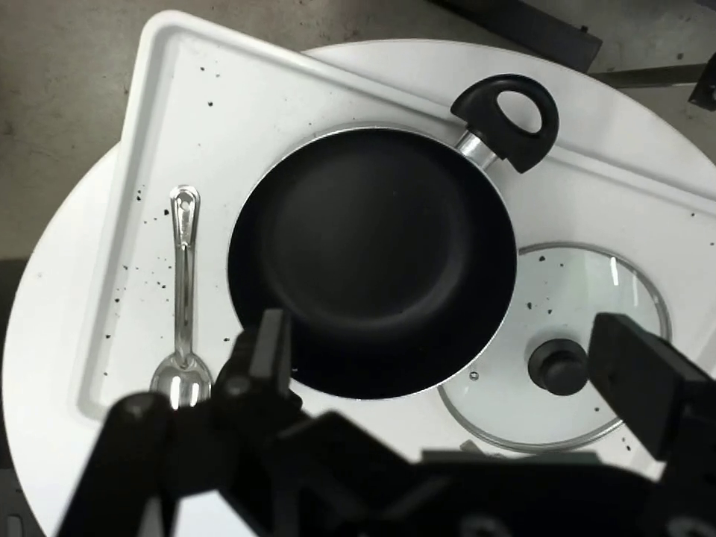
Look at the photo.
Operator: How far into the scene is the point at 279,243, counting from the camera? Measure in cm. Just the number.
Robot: 57.3
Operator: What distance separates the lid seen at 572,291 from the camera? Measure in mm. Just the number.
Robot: 591
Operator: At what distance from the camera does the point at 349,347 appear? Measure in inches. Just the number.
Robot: 23.7
